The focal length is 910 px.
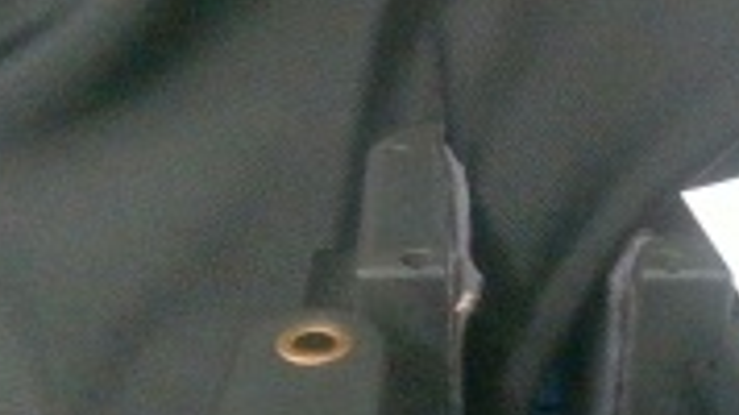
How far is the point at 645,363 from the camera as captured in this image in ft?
0.262

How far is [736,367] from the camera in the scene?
0.068 metres

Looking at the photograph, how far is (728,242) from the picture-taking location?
231 mm

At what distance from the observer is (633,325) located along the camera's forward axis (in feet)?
0.260
